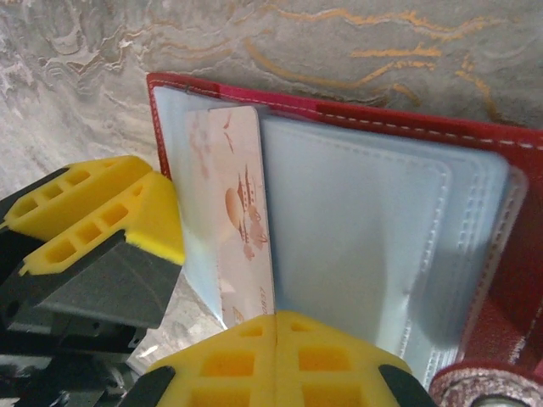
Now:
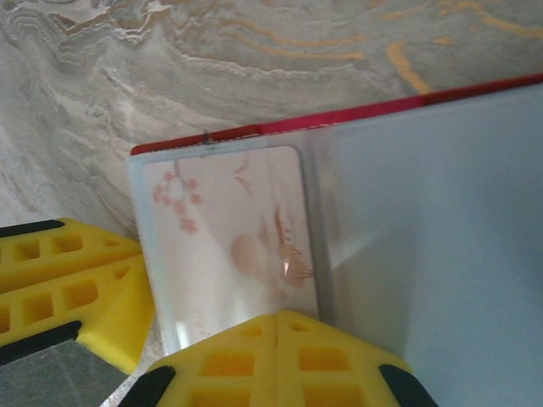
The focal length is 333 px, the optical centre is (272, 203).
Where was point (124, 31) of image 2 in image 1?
[110, 64]
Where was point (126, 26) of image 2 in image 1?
[111, 61]
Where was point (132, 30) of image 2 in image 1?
[115, 63]
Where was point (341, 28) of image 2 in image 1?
[218, 35]
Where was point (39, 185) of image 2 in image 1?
hidden
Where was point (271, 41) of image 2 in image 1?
[187, 52]
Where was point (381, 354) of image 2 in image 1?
on the gripper
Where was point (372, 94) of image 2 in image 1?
[244, 73]
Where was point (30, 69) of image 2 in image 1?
[64, 104]
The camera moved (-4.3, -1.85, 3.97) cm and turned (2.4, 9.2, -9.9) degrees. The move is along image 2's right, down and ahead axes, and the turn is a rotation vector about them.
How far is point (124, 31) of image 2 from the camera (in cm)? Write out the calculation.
In image 1: (110, 64)
Lens distortion: small
Without the rotation = (110, 64) rotated by (-2.4, -9.2, 9.9) degrees = (70, 36)
Disparity in x = 70 - 124 = -54 px
Pixels from centre = 70 - 272 = -202 px
Depth = (focal length · move right - pixels from centre · move ahead) / disparity = (333 · (-4.3) - (-202) · 3.97) / (-54) = (-1431.9 - (-801.94)) / (-54) = -629.96 / (-54) = 11.7 cm
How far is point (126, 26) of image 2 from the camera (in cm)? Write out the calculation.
In image 1: (111, 61)
Lens distortion: small
Without the rotation = (111, 61) rotated by (-2.4, -9.2, 9.9) degrees = (72, 33)
Disparity in x = 72 - 126 = -54 px
Pixels from centre = 72 - 272 = -200 px
Depth = (focal length · move right - pixels from centre · move ahead) / disparity = (333 · (-4.3) - (-200) · 3.97) / (-54) = (-1431.9 - (-794)) / (-54) = -637.9 / (-54) = 11.8 cm
